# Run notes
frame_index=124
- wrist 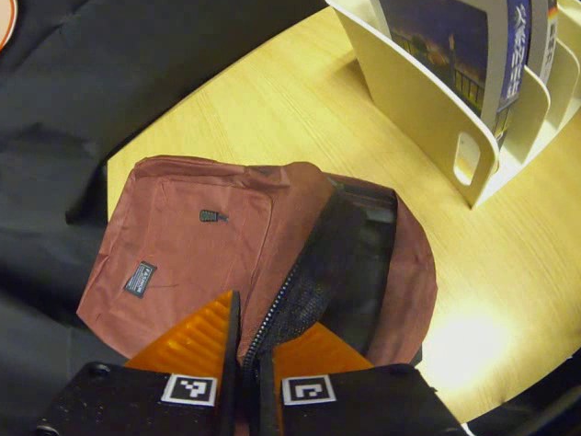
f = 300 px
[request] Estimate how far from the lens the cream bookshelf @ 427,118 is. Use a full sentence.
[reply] The camera depth at the cream bookshelf @ 427,118 is 247 millimeters.
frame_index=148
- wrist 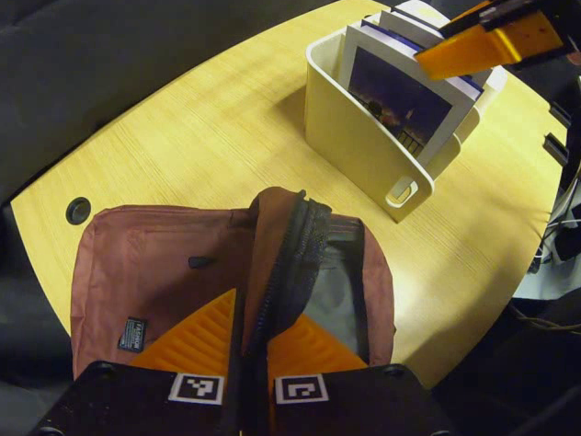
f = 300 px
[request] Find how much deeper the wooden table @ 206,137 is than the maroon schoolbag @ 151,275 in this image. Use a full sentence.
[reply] Along the optical axis, the wooden table @ 206,137 is offset behind the maroon schoolbag @ 151,275 by 153 millimeters.
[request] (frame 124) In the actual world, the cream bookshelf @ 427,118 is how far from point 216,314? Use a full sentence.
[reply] Measured in 3D, the distance from the cream bookshelf @ 427,118 to point 216,314 is 259 millimeters.
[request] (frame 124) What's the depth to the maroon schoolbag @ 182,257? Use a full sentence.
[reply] Measured from the camera, the maroon schoolbag @ 182,257 is 327 millimeters away.
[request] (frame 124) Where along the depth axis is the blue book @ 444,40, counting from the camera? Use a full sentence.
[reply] Seen from the camera, the blue book @ 444,40 lies at a depth of 170 millimeters.
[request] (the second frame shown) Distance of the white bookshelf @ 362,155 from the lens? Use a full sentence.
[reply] The photo places the white bookshelf @ 362,155 at a depth of 378 millimeters.
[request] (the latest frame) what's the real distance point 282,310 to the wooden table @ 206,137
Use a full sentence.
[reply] Between point 282,310 and the wooden table @ 206,137, the distance is 422 millimeters.
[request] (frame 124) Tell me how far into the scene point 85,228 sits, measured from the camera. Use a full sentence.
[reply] The camera sees point 85,228 at a depth of 549 millimeters.
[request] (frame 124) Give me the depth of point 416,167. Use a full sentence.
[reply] From the lens, point 416,167 is about 323 millimeters away.
